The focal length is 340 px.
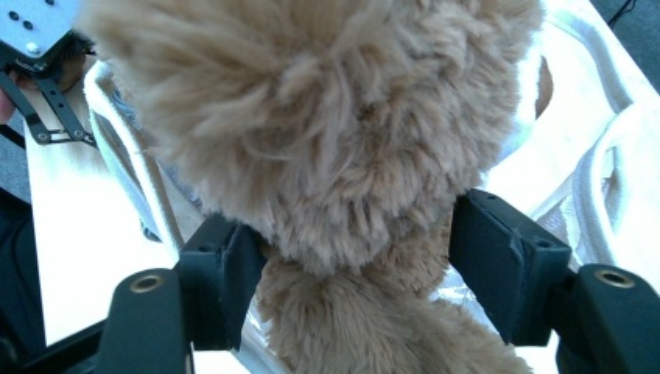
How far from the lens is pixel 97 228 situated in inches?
11.38

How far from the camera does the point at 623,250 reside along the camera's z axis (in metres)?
0.290

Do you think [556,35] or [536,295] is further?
[556,35]

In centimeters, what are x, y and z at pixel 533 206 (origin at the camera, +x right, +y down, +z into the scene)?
(18.2, 1.8, 30.1)

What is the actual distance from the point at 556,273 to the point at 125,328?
8.0 cm

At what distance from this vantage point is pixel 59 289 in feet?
0.894

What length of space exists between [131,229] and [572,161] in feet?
1.322

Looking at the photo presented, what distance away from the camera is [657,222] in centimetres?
29.8

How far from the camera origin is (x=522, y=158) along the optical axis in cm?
31.5

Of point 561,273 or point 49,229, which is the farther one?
point 49,229

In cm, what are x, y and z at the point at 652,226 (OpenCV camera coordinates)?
(28.5, 3.5, 29.6)

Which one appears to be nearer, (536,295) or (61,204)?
(536,295)

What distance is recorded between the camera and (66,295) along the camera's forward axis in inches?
10.68

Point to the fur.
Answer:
[327, 133]

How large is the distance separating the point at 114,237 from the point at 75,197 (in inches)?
2.16

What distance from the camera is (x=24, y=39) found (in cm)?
22.2

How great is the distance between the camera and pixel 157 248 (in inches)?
11.21

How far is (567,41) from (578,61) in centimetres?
2.6
